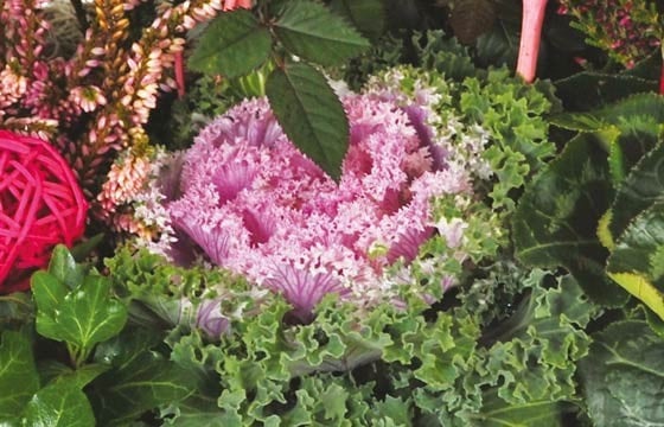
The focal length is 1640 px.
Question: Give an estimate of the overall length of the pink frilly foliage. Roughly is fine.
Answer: 14 centimetres

